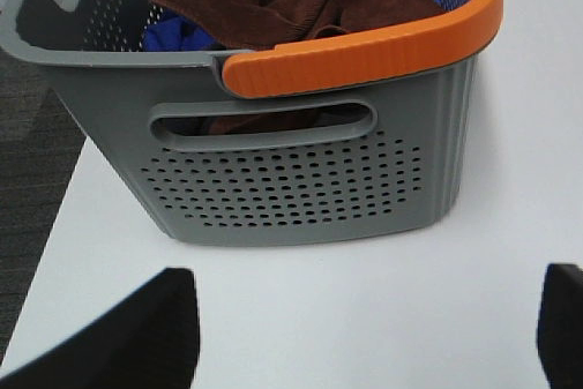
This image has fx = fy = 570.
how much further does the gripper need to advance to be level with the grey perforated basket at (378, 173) About 0.225 meters, forward only.
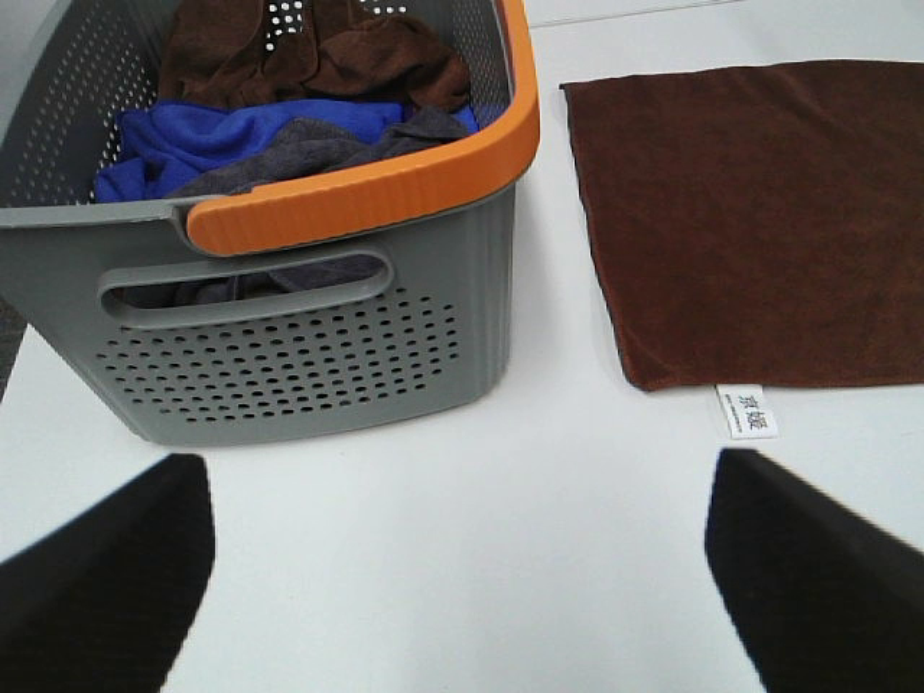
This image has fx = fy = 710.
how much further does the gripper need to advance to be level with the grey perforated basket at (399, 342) About 0.225 meters, forward only.
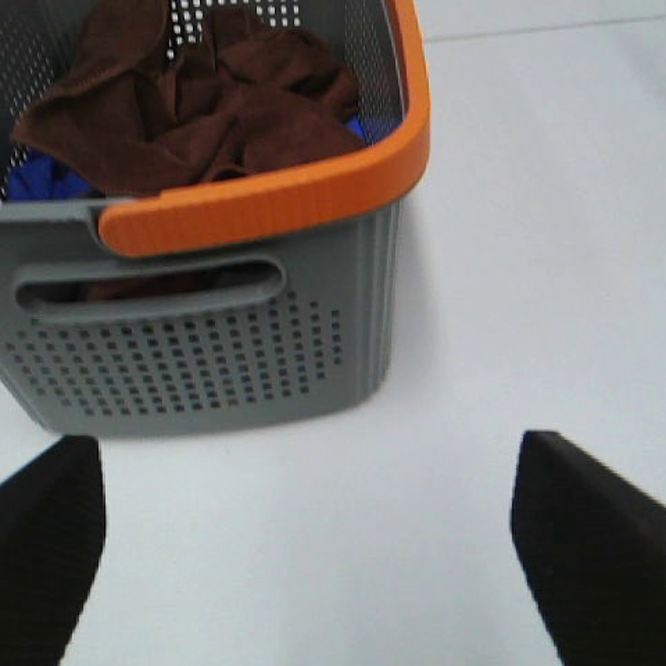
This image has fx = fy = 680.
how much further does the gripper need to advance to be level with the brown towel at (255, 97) About 0.405 meters, forward only.
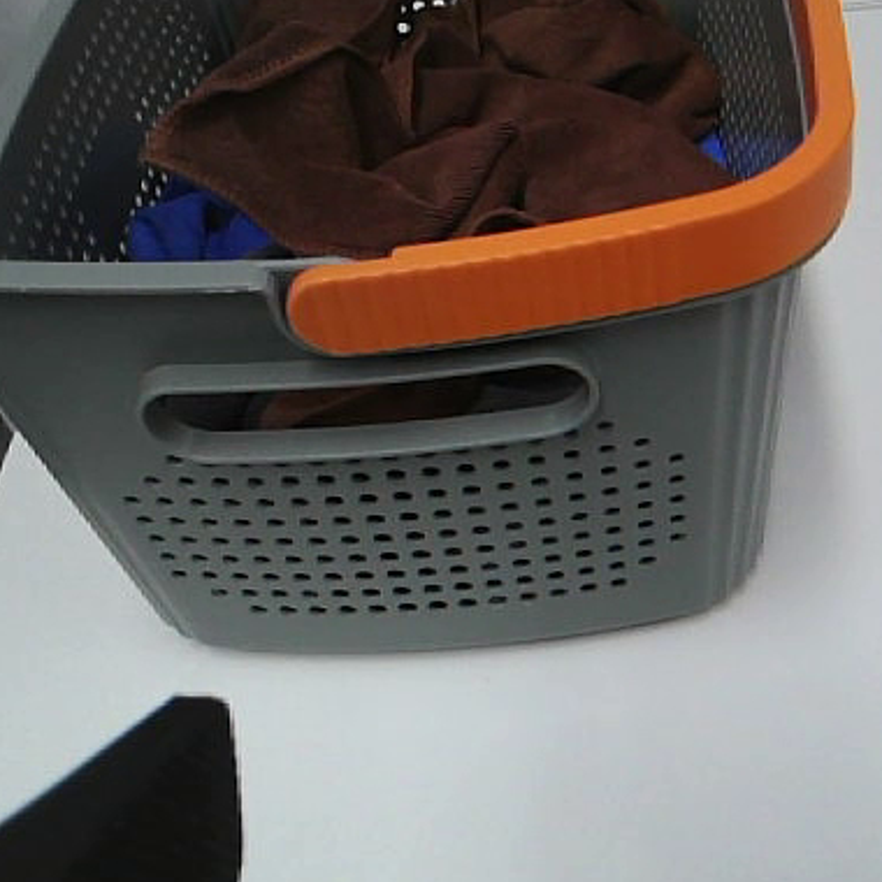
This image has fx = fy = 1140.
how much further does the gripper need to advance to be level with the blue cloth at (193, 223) About 0.366 meters, forward only.
